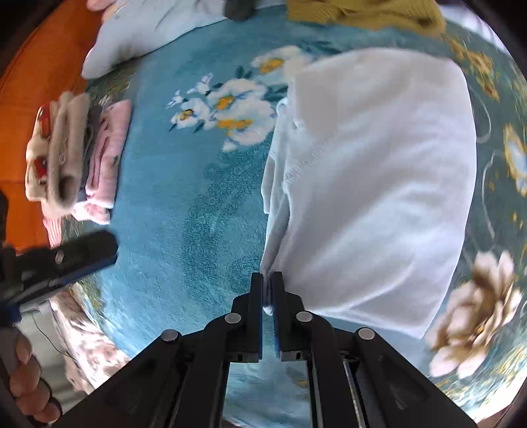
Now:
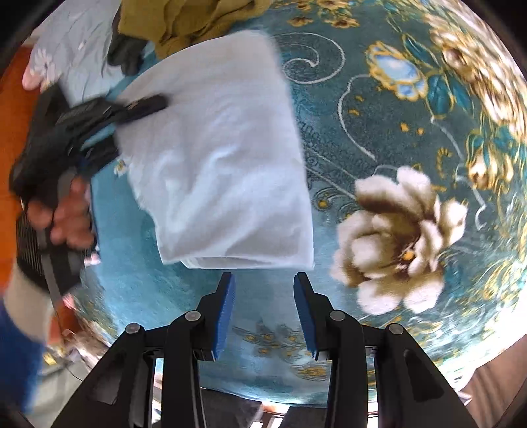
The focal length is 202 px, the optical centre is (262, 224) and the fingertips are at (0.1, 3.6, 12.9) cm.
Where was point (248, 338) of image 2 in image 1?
[300, 383]
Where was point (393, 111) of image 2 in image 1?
[511, 198]
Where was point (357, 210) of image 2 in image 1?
[469, 281]
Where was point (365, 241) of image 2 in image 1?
[463, 311]
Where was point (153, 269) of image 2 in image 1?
[194, 269]
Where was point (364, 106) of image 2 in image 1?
[498, 184]
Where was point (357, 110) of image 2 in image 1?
[493, 186]
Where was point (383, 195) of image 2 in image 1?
[487, 273]
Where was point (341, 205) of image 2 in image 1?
[461, 273]
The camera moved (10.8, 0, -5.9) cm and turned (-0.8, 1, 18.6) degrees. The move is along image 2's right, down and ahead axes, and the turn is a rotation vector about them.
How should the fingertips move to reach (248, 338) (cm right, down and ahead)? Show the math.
Match in image 1: (300, 383)
Lens distortion: too large to triangulate
Depth ≈ 23.0 cm
Right of the camera ≈ -1.8 cm
Down from the camera ≈ 14.7 cm
From the fingertips = (right, down, depth) - fingertips = (-1.8, 14.7, 23.0) - (0.1, 3.6, 12.9) = (-1.9, 11.1, 10.1) cm
If I closed now, would that point be between the fingertips? no
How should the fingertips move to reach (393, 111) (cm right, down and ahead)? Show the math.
Match in image 1: (511, 198)
Lens distortion: too large to triangulate
Depth ≈ 13.8 cm
Right of the camera ≈ 12.4 cm
Down from the camera ≈ -10.8 cm
From the fingertips = (right, down, depth) - fingertips = (12.4, -10.8, 13.8) - (0.1, 3.6, 12.9) = (12.3, -14.4, 0.9) cm
If I closed now, would that point be between the fingertips? no
